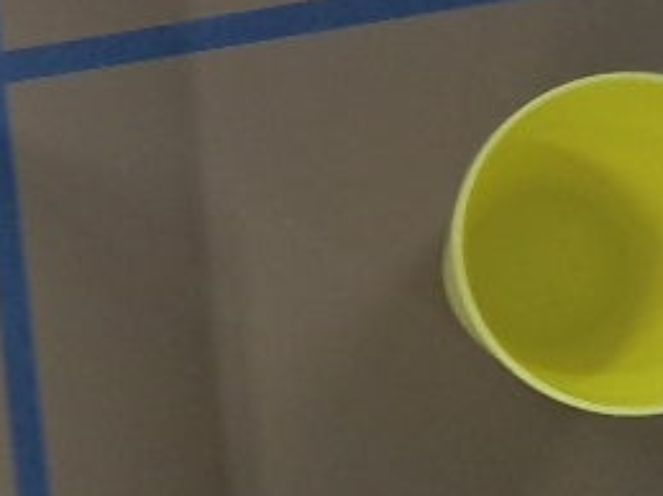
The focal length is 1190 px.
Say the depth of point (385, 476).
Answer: 351 mm
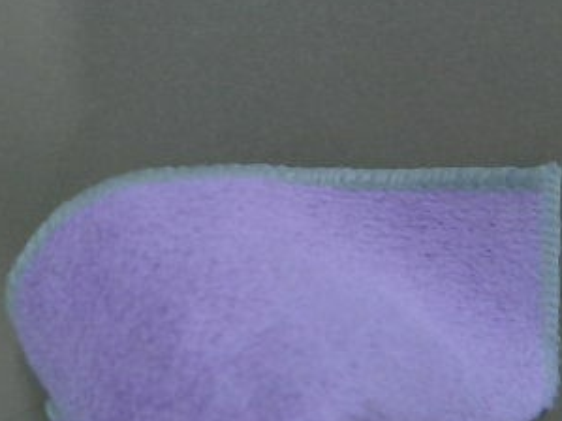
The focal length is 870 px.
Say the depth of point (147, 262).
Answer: 169 mm
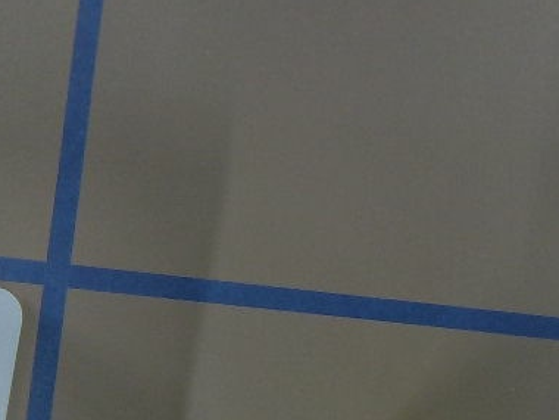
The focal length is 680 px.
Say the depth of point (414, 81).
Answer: 296 mm
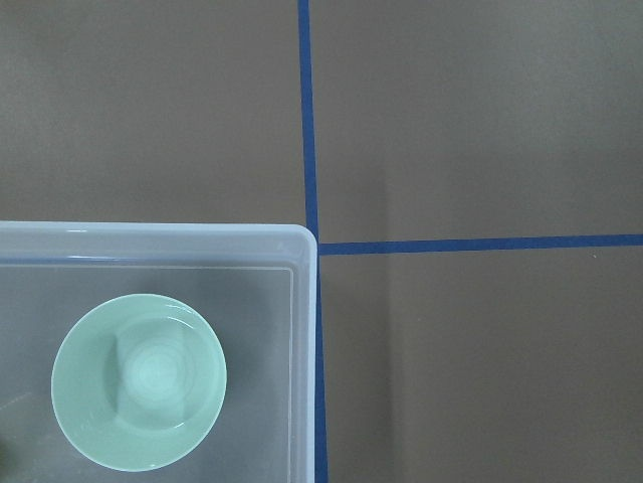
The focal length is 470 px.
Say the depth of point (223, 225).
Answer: 292 mm
